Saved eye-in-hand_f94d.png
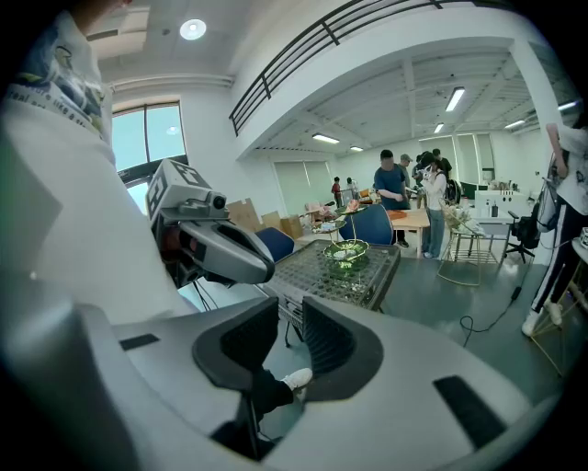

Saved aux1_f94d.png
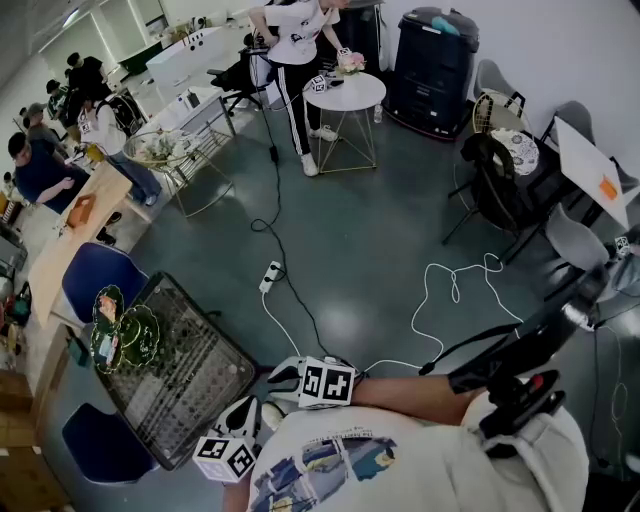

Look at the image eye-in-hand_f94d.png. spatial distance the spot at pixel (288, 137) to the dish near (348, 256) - 4.02 m.
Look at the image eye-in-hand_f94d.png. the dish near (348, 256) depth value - 0.68 m.
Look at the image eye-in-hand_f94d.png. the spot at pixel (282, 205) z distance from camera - 4.48 m.
